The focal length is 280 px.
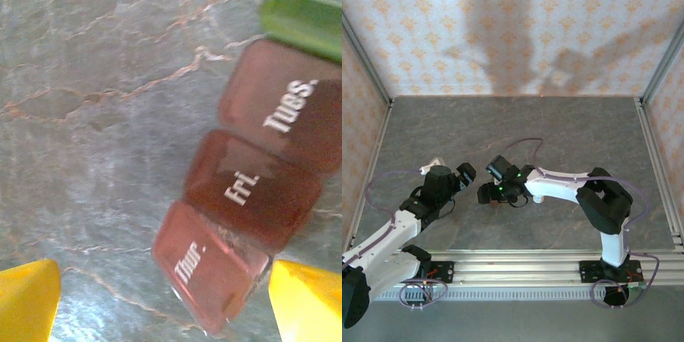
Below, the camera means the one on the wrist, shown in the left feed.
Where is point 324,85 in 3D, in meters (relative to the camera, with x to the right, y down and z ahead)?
(0.041, -0.023, 0.074)

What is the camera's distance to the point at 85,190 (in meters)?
0.152

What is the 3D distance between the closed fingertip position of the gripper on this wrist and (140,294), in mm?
64

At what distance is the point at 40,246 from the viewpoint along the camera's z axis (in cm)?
18.0

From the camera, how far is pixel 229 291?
0.096 metres

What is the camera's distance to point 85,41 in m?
0.135

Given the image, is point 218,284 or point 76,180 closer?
point 218,284

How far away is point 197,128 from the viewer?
0.384 ft

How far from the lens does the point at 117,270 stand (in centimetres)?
15.2

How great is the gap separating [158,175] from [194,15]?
68 millimetres

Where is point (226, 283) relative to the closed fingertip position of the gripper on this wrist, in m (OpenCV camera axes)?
(0.021, 0.004, 0.003)

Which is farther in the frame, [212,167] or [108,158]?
[108,158]

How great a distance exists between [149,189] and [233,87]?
0.209ft

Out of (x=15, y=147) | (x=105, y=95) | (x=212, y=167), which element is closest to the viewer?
(x=212, y=167)

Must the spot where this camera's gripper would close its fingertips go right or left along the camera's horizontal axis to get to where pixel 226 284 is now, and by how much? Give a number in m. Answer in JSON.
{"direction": "right", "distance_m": 0.021}

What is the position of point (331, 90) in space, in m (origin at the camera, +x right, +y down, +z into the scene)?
(0.042, -0.021, 0.074)

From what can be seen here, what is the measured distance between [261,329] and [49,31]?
177mm

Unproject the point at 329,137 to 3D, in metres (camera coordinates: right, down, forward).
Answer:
(0.042, -0.009, 0.075)

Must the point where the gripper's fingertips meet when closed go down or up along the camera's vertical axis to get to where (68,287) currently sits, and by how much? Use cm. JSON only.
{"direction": "down", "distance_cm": 3.9}

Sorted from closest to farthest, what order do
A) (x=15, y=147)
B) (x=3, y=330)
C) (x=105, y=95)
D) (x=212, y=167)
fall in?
(x=3, y=330) < (x=212, y=167) < (x=105, y=95) < (x=15, y=147)

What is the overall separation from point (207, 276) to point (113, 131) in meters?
0.079

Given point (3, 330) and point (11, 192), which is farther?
point (11, 192)

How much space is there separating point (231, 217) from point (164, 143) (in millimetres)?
49

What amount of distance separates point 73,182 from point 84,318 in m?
0.088

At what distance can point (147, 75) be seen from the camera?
12.3 centimetres

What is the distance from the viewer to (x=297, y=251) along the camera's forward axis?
10.8 centimetres

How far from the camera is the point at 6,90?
0.548 feet
